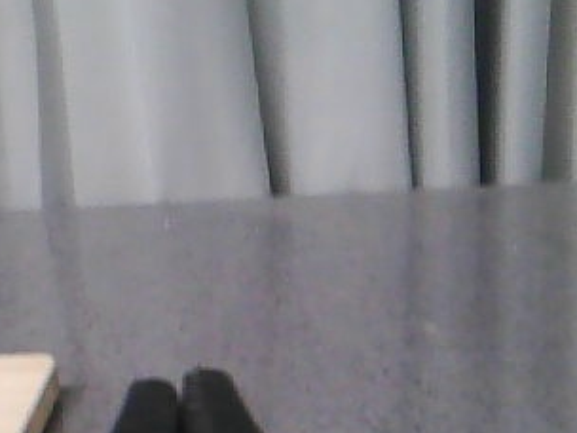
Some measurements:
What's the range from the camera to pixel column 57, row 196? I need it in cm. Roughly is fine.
75

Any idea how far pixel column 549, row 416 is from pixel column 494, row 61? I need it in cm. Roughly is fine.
40

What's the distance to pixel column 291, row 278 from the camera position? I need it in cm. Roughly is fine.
55

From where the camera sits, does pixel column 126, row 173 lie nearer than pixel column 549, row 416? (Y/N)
N

